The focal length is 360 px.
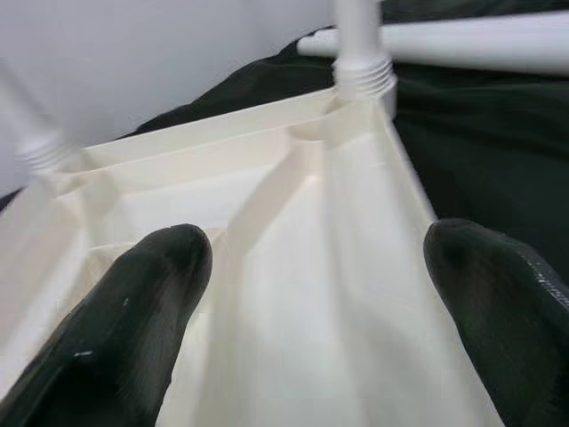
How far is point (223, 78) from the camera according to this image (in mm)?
527

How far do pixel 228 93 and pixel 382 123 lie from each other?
0.880 feet

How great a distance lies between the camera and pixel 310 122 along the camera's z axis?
285mm

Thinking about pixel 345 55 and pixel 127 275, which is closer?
pixel 127 275

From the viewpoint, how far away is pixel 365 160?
0.898 ft

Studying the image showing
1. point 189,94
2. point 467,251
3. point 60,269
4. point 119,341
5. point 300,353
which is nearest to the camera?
point 119,341

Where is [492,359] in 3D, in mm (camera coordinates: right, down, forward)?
(42, 31, 74)

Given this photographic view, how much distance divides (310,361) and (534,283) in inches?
4.60

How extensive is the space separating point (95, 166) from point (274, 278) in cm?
24.6

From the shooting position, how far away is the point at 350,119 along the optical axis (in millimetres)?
290

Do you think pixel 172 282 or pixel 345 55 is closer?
pixel 172 282

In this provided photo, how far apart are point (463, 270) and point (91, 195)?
306 millimetres

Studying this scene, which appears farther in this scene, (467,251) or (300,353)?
(300,353)

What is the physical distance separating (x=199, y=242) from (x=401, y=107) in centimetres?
29.2

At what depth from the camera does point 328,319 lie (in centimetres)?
17.8

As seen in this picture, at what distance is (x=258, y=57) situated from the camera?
0.55 metres

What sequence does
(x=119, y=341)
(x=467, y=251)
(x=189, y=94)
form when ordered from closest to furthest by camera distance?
(x=119, y=341) → (x=467, y=251) → (x=189, y=94)

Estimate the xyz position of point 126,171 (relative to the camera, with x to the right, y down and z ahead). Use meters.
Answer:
(-0.143, -0.036, 0.317)

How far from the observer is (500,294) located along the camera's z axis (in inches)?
2.78

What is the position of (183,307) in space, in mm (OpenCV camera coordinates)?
(-25, 22, 85)

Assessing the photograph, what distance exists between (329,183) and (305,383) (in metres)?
0.15

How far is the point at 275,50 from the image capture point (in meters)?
0.56

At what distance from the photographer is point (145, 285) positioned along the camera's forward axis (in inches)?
2.64
